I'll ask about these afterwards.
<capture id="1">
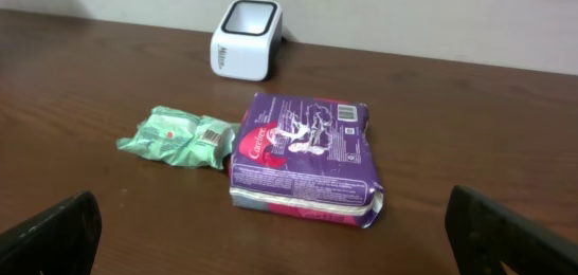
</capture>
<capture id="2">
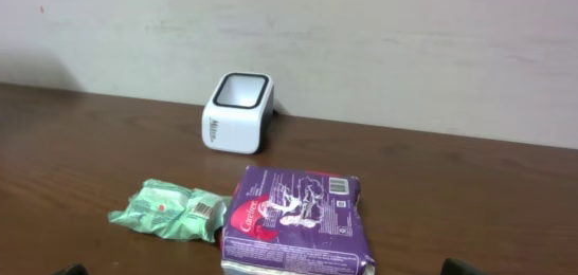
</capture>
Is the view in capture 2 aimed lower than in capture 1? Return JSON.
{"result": "no"}
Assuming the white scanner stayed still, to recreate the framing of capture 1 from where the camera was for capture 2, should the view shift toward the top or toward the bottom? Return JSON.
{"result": "toward the bottom"}
